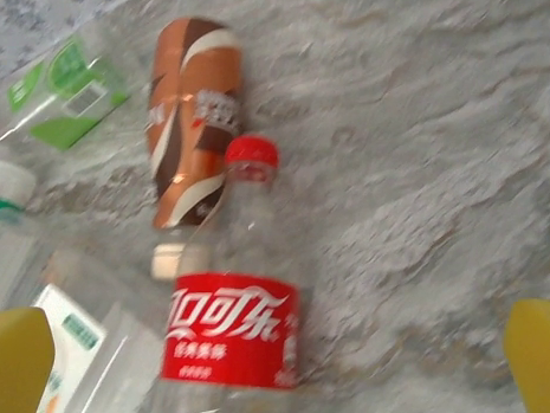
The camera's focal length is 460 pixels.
Side of the white label at (78, 334) with respect to the end effector: left or right?
a) right b) left
b
Determine the left-right offset of the bottle at (231, 344) from the fingertips.
Left by 1.8 cm.
Measured only along the gripper's pointing direction, how far away from the fingertips is the bottle at (231, 344)?
a) 3.2 cm b) 6.8 cm c) 1.5 cm
b
i need the depth for the white label at (78, 334)
a) 23.7 cm b) 34.1 cm
a
In the wrist-mounted camera's frame, is an up or a down shift needed to point at the white label at (78, 334)?
a) down b) up
a
